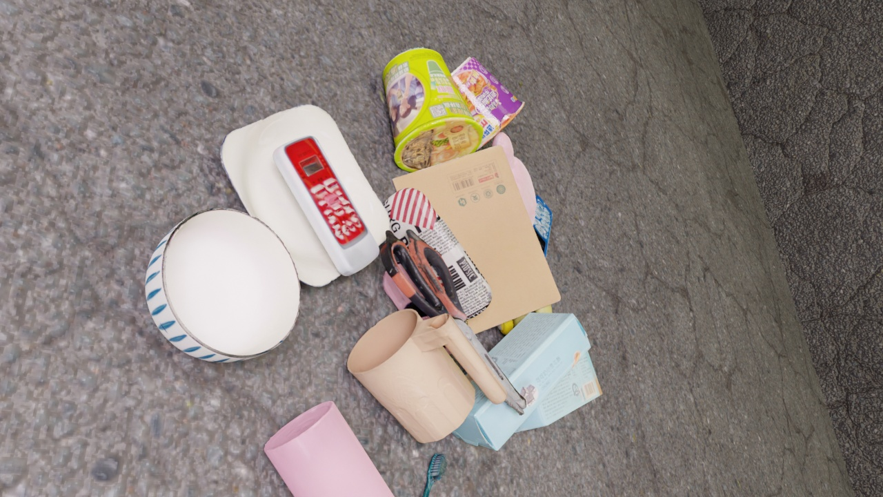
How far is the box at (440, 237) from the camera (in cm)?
69.8
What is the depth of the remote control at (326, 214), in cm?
59.7
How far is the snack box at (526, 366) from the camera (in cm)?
69.6
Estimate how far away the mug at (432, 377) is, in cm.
60.2
